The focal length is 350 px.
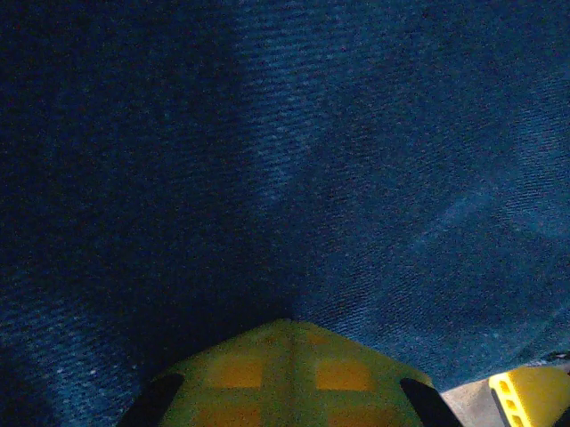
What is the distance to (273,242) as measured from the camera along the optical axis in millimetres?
84

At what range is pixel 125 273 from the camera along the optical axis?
69 millimetres

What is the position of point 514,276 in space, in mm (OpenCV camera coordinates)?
(90, 25, 135)

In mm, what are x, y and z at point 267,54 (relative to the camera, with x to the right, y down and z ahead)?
(-3, -31, 67)

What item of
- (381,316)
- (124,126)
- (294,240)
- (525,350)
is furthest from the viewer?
(525,350)

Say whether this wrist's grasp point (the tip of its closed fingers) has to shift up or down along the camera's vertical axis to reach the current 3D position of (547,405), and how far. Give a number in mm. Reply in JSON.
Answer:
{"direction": "down", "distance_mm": 96}

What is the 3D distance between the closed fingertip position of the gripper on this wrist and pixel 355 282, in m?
0.024

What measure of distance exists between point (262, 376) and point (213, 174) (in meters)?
0.042

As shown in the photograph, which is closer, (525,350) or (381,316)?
(381,316)

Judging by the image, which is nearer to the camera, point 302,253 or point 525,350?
point 302,253

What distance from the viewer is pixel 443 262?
0.115m

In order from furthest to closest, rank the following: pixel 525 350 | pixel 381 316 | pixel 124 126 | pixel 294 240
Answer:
pixel 525 350
pixel 381 316
pixel 294 240
pixel 124 126

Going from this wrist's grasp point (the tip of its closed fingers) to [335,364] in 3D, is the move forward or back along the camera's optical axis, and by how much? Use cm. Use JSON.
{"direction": "back", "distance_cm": 2.3}

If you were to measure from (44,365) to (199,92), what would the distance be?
60 millimetres

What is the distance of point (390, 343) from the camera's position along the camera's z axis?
115 millimetres

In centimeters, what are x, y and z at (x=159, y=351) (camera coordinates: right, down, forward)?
(-2.8, 3.1, 7.7)

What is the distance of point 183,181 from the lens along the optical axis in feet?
0.229

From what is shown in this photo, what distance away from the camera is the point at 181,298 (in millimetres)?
76

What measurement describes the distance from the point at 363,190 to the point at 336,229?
0.012 m

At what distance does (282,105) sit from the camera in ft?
0.238

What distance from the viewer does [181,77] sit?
2.49 inches

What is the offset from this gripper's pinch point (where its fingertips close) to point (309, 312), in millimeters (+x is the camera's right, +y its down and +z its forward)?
(5, -7, 1)

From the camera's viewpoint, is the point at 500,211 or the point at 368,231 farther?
the point at 500,211

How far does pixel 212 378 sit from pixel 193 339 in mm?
15

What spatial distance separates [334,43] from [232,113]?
26 mm

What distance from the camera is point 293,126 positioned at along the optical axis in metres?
0.075

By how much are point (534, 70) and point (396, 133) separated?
0.163 ft
